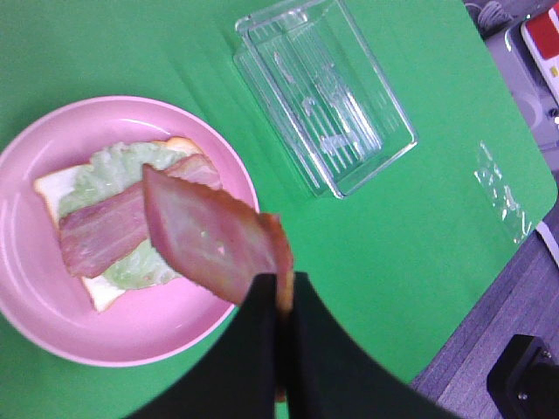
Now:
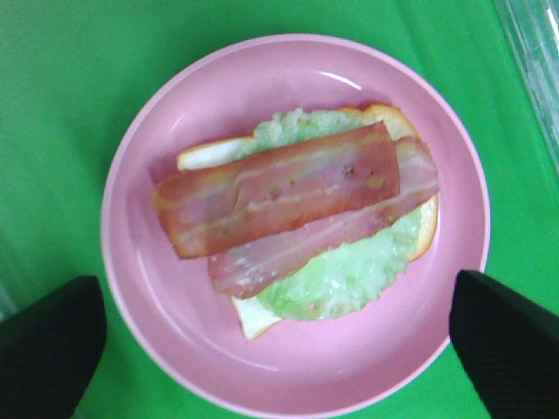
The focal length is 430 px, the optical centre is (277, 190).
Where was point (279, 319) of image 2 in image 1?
[122, 291]
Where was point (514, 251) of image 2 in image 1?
[286, 229]
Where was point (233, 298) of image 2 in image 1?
[84, 280]
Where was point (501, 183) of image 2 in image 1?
[269, 185]
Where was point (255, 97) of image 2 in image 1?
[88, 139]
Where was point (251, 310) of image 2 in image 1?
[99, 288]
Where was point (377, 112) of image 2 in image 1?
[176, 141]
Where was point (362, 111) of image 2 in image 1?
[165, 141]
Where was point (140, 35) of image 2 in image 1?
out of view
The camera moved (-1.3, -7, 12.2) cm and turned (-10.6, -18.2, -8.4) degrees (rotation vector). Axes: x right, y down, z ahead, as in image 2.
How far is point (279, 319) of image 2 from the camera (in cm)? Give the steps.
Match in image 1: (122, 291)
Lens distortion: small
Corrected for the turn = (122, 291) rotated by (10.6, 18.2, 8.4) degrees = (260, 194)
Shift in y = 194 - 319 = -125 px
Pixels from centre = 194 - 190 = 4 px
Depth = (focal length * move down - pixels from centre * move ahead) / shift = (430 * (-7) - 4 * 12.2) / (-125) = (-3010 - 48.8) / (-125) = -3058.8 / (-125) = 24.5 cm
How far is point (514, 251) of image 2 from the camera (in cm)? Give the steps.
Match in image 1: (286, 229)
Lens distortion: small
Corrected for the turn = (286, 229) rotated by (10.6, 18.2, 8.4) degrees = (428, 160)
Shift in y = 160 - 251 = -91 px
Pixels from centre = 160 - 190 = -30 px
Depth = (focal length * move down - pixels from centre * move ahead) / shift = (430 * (-7) - (-30) * 12.2) / (-91) = (-3010 - (-366)) / (-91) = -2644 / (-91) = 29.1 cm
